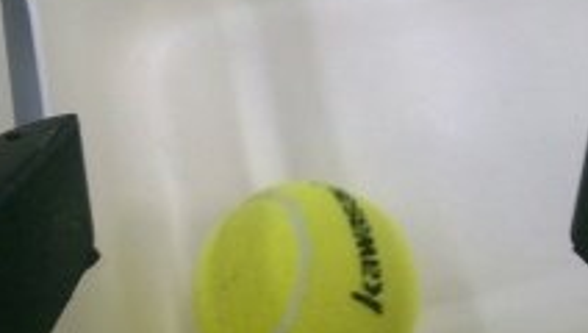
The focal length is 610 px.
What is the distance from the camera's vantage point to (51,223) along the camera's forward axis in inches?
3.36

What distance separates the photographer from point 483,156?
0.809 feet

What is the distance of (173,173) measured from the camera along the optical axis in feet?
0.79

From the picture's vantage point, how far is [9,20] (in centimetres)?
14.8

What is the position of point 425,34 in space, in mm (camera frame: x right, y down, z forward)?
(58, -58, 264)

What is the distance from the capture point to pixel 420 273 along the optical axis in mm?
230

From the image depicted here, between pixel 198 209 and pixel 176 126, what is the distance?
0.119 feet

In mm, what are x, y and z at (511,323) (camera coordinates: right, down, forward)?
(80, 57, 222)

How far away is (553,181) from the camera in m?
0.24

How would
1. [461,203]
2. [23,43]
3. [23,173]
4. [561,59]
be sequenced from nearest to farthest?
[23,173] → [23,43] → [461,203] → [561,59]

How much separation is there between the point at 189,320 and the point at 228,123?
0.08 metres

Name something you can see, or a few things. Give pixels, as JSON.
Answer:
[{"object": "yellow tennis ball", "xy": [306, 295]}]

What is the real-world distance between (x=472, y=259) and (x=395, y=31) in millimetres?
102

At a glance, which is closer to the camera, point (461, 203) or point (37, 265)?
point (37, 265)

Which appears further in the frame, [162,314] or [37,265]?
[162,314]

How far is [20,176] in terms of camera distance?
0.08 m

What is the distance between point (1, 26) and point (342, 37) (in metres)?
0.16

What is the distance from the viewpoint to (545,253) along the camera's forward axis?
23.2 centimetres
